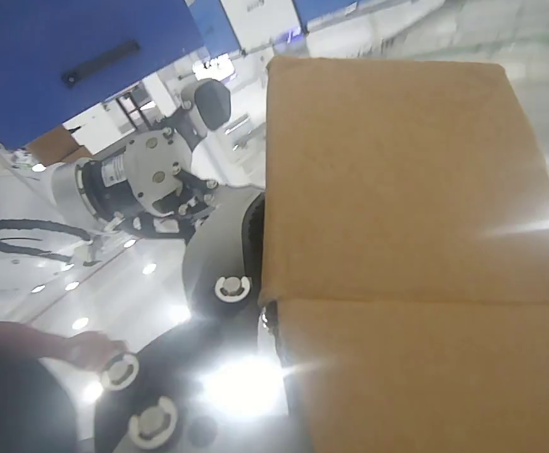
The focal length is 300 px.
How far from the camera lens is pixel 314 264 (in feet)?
0.230

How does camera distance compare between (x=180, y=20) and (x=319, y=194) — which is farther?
(x=180, y=20)

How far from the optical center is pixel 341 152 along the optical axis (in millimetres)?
84

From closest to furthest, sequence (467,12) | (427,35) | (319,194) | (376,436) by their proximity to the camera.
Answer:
(376,436) → (319,194) → (467,12) → (427,35)

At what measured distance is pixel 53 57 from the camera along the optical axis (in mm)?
439

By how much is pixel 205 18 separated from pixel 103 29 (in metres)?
5.253

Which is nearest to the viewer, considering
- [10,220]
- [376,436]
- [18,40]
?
[376,436]

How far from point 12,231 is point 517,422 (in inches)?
12.43

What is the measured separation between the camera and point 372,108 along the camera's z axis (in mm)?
91

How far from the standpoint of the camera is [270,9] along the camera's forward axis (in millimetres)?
3796

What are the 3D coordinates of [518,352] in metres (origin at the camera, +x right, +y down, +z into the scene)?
(0.052, 0.027, 0.062)

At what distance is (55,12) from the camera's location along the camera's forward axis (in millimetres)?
413

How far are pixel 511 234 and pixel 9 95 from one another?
0.612 meters

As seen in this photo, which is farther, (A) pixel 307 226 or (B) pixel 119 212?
(B) pixel 119 212

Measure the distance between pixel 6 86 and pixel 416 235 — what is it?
1.945ft

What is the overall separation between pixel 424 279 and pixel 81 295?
22.377 ft

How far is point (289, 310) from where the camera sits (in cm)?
6.6

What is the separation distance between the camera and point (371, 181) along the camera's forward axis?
0.080m

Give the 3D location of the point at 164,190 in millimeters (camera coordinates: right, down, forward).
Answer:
(-94, -31, 257)

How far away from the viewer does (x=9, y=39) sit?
15.45 inches

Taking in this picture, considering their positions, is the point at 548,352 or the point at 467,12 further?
the point at 467,12

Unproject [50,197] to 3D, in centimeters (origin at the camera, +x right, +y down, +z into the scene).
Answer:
(-18.7, -2.4, 24.5)

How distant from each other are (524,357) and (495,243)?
2.6cm
